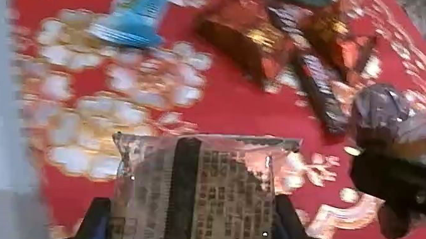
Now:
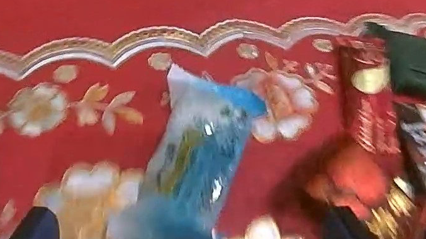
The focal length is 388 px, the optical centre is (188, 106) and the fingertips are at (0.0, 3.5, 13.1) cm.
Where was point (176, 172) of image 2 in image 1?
[130, 2]
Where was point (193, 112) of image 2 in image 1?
out of view
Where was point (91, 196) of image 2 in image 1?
[77, 22]
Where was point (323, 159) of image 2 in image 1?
[215, 9]
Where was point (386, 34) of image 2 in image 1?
out of view
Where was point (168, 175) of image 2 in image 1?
[126, 3]
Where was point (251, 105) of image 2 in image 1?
out of view
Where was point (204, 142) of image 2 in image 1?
out of view
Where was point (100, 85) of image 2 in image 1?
out of view
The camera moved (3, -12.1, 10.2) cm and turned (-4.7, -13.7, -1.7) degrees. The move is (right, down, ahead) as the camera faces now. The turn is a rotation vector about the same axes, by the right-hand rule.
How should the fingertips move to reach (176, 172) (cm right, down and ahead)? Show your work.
In image 1: (130, 2)
Lens distortion: small
Without the rotation = (130, 2) rotated by (4.7, 13.7, 1.7) degrees = (227, -33)
Disparity in y = -33 - 172 = -205 px
Pixels from centre = -33 - 106 = -139 px
Depth = (focal length · move down - pixels from centre · move ahead) / disparity = (388 · (-12.1) - (-139) · 10.2) / (-205) = (-4694.8 - (-1417.8)) / (-205) = -3277 / (-205) = 16.0 cm
Right of the camera = (x - centre x) · depth / focal length = (176 - 188) · 16.0 / 388 = -0.5 cm
Down from the camera = (y - centre y) · depth / focal length = (172 - 106) · 16.0 / 388 = 2.7 cm
Offset = (right, down, depth) - fingertips = (-0.5, 2.7, 16.0) - (0.0, 3.5, 13.1) = (-0.5, -0.8, 2.9) cm
Would closing now pinch that exact spot? no
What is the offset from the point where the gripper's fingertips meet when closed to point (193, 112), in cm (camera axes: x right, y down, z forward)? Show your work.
In image 1: out of view, so can't triangulate
Estimated depth ≈ 16.8 cm
Right of the camera = (x - centre x) · depth / focal length = (193 - 188) · 16.8 / 388 = 0.2 cm
Down from the camera = (y - centre y) · depth / focal length = (112 - 106) · 16.8 / 388 = 0.3 cm
Offset = (right, down, depth) - fingertips = (0.2, 0.3, 16.8) - (0.0, 3.5, 13.1) = (0.2, -3.2, 3.7) cm
Would closing now pinch that exact spot? no
